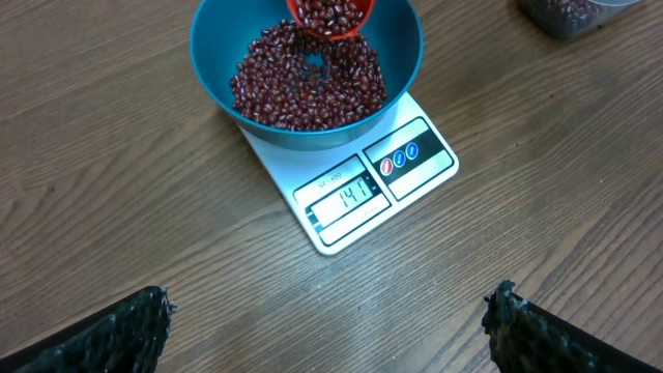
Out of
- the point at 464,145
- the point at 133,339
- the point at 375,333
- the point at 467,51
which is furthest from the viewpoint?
the point at 467,51

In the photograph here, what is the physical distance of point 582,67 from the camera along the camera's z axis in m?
0.367

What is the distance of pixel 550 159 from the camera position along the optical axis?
328 millimetres

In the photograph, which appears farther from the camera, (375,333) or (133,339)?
(375,333)

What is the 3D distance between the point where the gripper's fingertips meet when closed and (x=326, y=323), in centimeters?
19.1

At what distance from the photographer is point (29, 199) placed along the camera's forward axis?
0.298 m

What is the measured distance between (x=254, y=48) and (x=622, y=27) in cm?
42.1

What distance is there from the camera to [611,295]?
0.285m

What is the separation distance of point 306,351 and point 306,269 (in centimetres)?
6.3

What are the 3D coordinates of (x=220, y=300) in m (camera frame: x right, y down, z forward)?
(-0.092, 0.092, 0.274)

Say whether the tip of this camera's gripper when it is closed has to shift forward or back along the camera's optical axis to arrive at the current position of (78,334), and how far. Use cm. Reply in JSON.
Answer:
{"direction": "back", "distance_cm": 3.0}

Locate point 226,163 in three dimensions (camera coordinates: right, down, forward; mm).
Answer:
(-100, -23, 316)

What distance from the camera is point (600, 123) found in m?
0.343

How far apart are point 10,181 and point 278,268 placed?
0.849ft

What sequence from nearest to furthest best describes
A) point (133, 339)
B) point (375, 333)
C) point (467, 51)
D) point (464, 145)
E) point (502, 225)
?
point (133, 339) < point (375, 333) < point (502, 225) < point (464, 145) < point (467, 51)

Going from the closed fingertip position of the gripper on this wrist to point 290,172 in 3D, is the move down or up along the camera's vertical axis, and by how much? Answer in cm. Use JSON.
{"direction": "up", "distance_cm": 4.7}

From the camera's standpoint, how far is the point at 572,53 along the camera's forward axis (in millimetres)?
374

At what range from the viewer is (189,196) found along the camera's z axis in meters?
0.303

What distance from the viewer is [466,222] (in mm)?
303

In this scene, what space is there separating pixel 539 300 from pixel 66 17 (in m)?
0.558

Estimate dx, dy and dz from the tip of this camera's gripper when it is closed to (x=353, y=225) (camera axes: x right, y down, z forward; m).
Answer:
(0.018, -0.002, 0.188)

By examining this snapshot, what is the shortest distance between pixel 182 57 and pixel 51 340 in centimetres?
35.5

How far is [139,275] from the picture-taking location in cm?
27.9

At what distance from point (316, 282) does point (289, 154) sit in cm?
11.1

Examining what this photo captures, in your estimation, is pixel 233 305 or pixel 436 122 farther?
pixel 436 122

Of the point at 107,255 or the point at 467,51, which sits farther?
the point at 467,51

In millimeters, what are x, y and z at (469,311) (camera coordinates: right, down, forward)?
(113, 102, 277)
